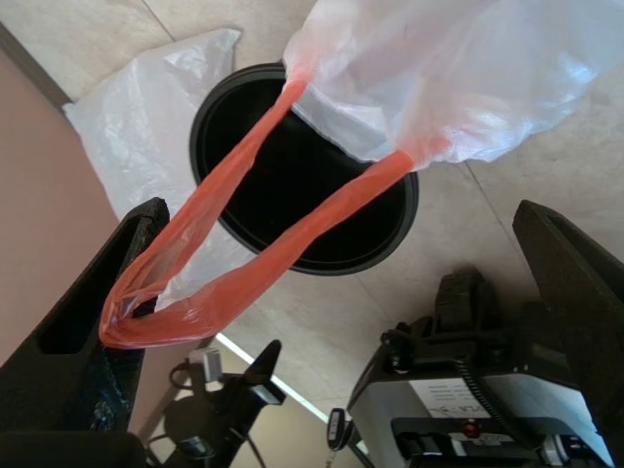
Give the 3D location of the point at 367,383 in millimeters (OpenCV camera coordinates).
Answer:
(85, 233, 704)

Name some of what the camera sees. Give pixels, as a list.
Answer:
- orange-red drawstring [229, 176]

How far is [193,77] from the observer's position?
2.200 feet

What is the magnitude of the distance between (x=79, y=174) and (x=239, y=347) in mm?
591

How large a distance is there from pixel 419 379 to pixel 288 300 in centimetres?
42.9

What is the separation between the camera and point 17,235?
0.750 metres

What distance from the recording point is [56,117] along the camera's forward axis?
0.872 m

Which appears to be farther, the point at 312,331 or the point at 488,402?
the point at 312,331

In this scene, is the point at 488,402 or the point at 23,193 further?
the point at 23,193

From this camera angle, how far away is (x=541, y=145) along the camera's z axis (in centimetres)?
62.1

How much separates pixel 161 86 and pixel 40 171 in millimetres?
310

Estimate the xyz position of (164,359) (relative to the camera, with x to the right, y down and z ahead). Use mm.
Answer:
(-297, 252, 903)

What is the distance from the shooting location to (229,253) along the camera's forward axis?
74.9 centimetres

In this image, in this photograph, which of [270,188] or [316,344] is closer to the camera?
[270,188]

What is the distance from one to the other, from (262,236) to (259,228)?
0.015 meters

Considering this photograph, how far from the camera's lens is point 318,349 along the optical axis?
108.9 cm

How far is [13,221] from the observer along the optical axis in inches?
29.64

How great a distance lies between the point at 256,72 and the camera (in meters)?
0.421
